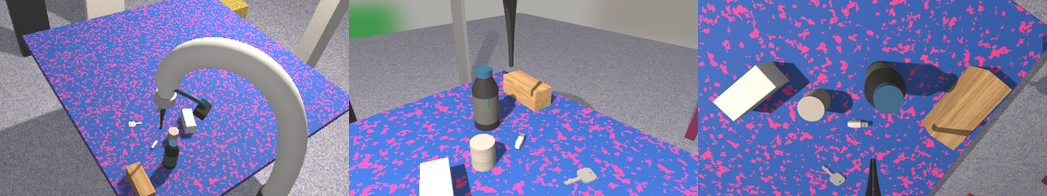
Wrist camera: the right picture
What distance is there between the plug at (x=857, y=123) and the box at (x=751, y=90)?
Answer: Close to 163 mm.
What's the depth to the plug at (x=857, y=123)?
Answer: It's 303 mm away.
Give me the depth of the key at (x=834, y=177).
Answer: Depth: 347 mm.
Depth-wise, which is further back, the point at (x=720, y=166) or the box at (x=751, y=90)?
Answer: Looks like the point at (x=720, y=166).
